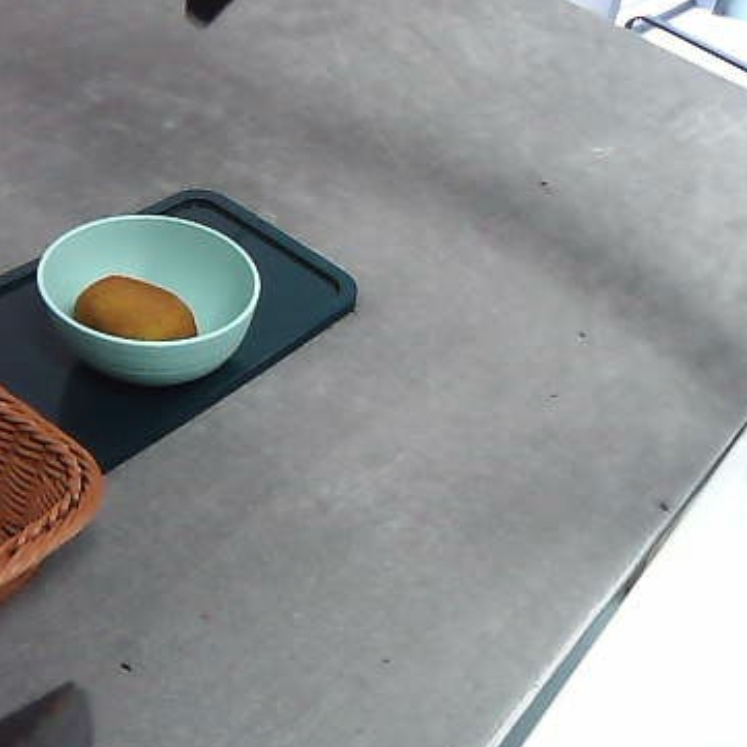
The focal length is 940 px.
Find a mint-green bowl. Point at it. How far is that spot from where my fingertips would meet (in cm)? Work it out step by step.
Where the fingertips would meet: pixel (449, 704), depth ≈ 12.3 cm
Mint-green bowl: pixel (189, 259), depth ≈ 58.5 cm
Ahead = object depth - fingertip depth = 58.5 - 12.3 = 46.2 cm
Right of the fingertips ≈ -15.8 cm
Down from the fingertips ≈ -16.6 cm
Total distance = √(ahead² + right² + down²) = √(46.2² + (-15.8)² + (-16.6)²) = 51.6 cm
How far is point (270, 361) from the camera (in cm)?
59.2
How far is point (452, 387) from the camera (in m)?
0.609
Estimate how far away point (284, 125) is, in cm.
78.6
